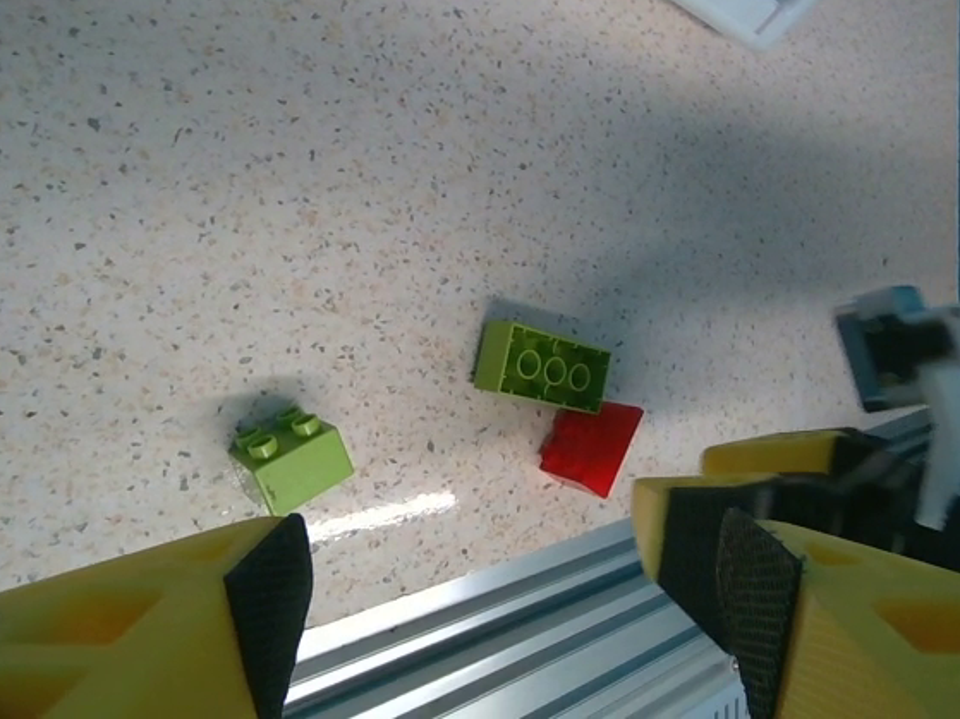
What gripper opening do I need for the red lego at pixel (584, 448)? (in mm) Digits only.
37
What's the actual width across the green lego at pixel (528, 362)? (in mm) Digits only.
30
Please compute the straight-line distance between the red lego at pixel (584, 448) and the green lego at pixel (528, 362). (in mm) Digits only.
52
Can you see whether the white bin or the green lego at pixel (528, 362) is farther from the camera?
white bin
